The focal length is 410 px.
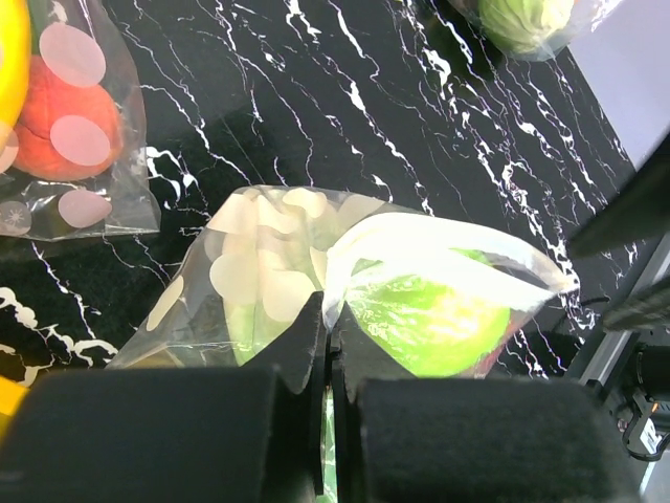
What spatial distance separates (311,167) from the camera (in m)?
0.337

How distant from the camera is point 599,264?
0.504m

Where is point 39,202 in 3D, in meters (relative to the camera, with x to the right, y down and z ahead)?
(-0.152, -0.027, 0.206)

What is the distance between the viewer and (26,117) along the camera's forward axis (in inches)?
7.51

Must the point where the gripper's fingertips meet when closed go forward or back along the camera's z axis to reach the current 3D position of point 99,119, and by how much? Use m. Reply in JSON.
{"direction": "forward", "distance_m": 0.049}

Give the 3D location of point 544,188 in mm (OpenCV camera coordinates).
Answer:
(247, -80, 480)

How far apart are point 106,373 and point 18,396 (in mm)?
191

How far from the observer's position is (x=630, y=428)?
0.459 metres

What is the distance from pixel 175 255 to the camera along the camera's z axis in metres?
0.274

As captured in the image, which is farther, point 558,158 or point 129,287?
point 558,158

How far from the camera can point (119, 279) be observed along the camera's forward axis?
0.841 feet

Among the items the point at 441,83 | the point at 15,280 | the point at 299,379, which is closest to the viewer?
the point at 299,379

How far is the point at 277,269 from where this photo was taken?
183 mm

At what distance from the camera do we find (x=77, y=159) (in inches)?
8.14

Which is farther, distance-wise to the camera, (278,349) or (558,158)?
(558,158)

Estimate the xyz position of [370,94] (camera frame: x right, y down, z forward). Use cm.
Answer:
(3.1, -15.0, 38.2)

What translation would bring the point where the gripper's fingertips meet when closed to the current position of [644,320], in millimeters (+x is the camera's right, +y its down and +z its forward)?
(144, 11, 37)

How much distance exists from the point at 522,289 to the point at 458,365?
0.043m

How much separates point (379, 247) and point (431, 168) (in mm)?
271

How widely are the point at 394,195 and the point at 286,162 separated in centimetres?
10.5

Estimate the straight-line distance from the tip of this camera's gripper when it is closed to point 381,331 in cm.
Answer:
2.4

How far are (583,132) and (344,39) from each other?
366 millimetres

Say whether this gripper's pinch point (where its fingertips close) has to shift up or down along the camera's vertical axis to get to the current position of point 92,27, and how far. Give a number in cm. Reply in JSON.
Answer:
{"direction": "up", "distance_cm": 11.8}

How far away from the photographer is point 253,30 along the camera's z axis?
0.337 meters

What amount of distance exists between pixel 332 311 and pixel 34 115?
0.582ft

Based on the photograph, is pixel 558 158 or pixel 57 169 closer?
pixel 57 169

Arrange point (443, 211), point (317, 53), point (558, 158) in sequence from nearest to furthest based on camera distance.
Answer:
point (317, 53) → point (443, 211) → point (558, 158)
